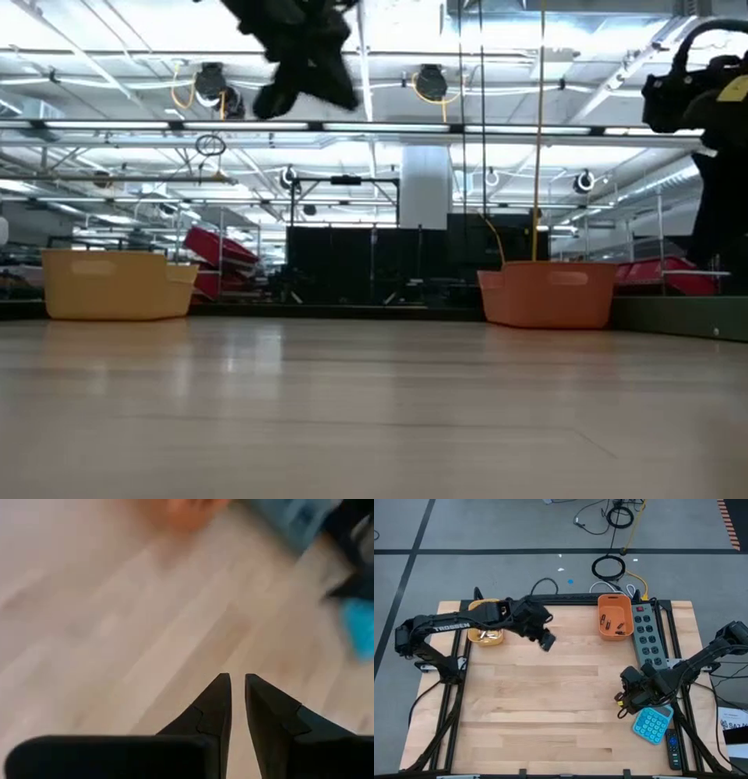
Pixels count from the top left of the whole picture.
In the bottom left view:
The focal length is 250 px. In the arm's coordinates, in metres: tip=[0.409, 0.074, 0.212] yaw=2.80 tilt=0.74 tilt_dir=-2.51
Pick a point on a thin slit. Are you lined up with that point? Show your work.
Thin slit: at (237, 683)
Going straight down, the gripper lands at: (140, 697)
Gap right in the image ≈ 0.134 m
Gap up in the image ≈ 0.020 m
Image right, in the arm's axes = (cos(yaw), sin(yaw)) = (cos(2.80), sin(2.80)) = (-0.942, 0.335)
Image up, in the arm's axes = (-sin(yaw), cos(yaw)) = (-0.335, -0.942)
Move = gap right × image right + gap up × image up = 0.134 × (-0.942, 0.335) + 0.020 × (-0.335, -0.942) = (-0.133, 0.026) m
Goal = tip + move = (0.409, 0.074) + (-0.133, 0.026) = (0.276, 0.100) m
Distance to move = √((-0.133)² + 0.026²) = 0.136 m
Lined up (within 0.02 m)? 0.136 ≥ 0.02, so no
